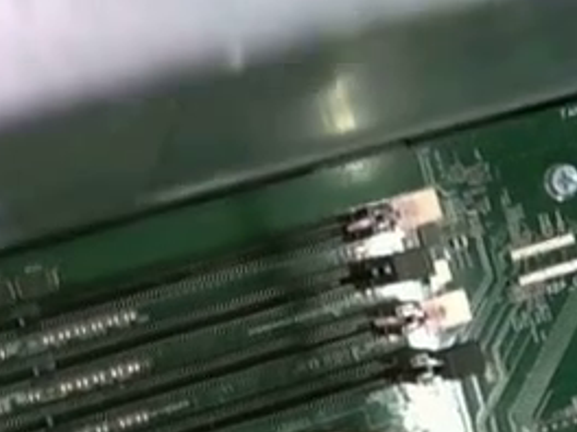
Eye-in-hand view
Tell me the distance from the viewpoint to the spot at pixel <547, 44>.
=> About 5.0 inches.
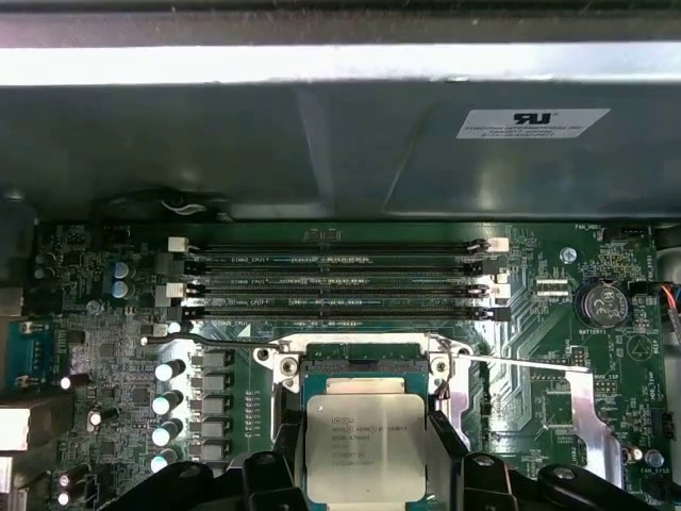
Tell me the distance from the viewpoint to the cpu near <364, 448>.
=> About 5.8 inches.
